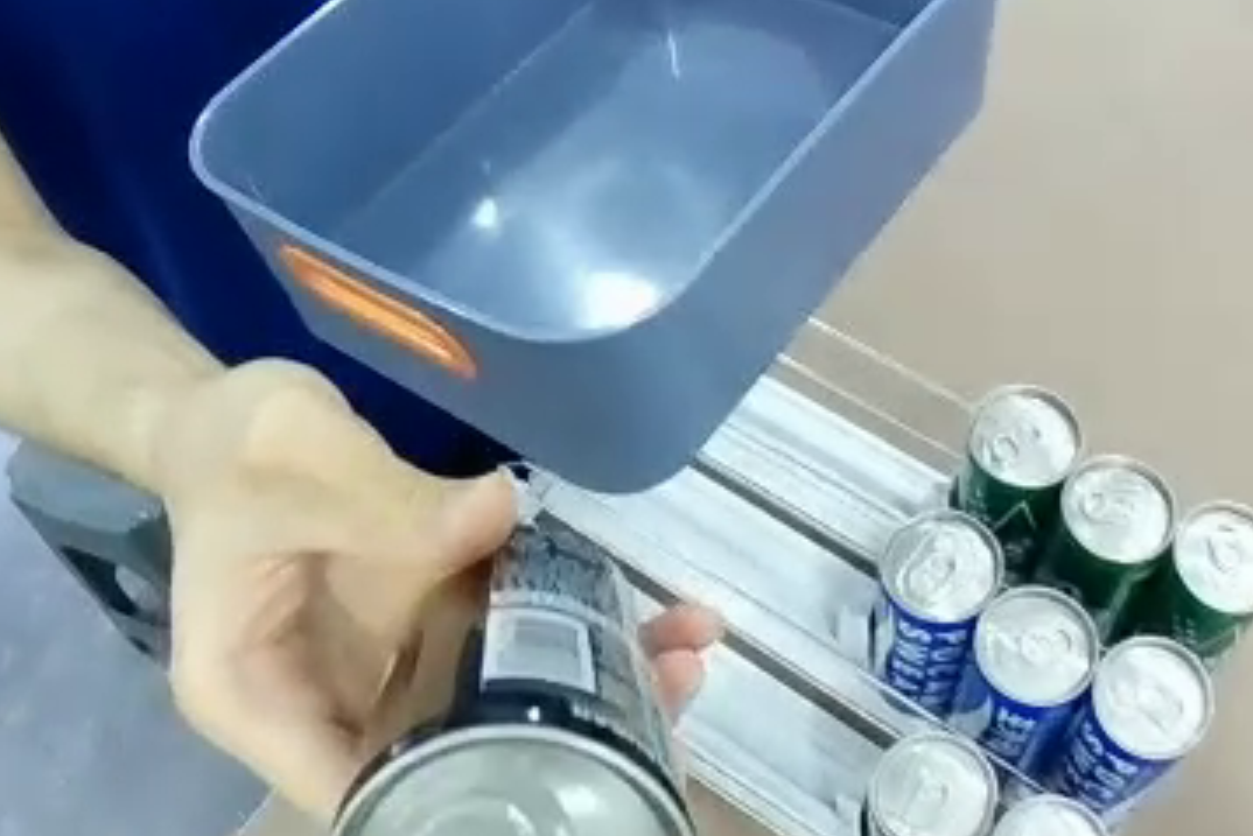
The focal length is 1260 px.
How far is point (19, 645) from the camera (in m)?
1.86
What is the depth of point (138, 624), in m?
1.76
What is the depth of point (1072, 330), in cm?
68.4
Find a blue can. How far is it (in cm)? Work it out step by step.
Location: (936, 568)
Edges: (881, 586), (975, 624)
Size in pixels = √((975 - 881)² + (624 - 586)²) = 101 px
Real size ≈ 4.3 cm
Distance from the camera = focal length · real size / size in pixels = 1260 · 4.3 / 101 = 53.6 cm
